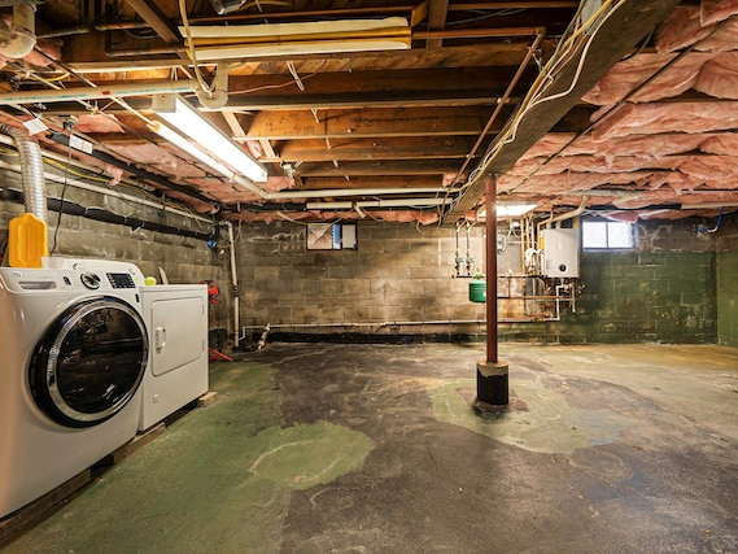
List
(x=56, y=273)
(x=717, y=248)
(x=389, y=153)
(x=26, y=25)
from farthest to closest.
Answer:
1. (x=717, y=248)
2. (x=389, y=153)
3. (x=56, y=273)
4. (x=26, y=25)

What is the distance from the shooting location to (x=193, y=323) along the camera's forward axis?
2632mm

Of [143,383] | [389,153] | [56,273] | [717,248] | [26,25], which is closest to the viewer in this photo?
[26,25]

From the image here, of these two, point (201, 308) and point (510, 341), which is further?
point (510, 341)

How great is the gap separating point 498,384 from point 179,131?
10.2 feet

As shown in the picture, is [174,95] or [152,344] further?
[152,344]

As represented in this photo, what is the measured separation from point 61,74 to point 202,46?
107cm

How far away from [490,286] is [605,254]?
3574 mm

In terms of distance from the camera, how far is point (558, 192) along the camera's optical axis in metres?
3.52

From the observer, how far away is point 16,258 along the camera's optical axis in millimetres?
1951

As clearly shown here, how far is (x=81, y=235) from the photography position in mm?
3035

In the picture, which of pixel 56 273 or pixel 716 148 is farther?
pixel 716 148

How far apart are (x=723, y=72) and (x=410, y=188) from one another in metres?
2.34

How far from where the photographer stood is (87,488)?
5.64ft

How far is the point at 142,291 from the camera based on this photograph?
2136 mm

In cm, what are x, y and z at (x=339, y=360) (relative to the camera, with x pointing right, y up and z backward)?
(-38, -110, -414)

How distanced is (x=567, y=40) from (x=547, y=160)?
1564 mm

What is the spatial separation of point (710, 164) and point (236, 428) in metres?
4.57

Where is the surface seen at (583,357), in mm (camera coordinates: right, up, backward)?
(2913, -1088, -4079)

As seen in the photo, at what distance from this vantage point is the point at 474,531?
133cm

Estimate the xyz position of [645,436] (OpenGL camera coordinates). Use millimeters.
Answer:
(1890, -1088, -2031)

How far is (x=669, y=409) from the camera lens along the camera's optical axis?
95.1 inches

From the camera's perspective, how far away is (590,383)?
3058 mm
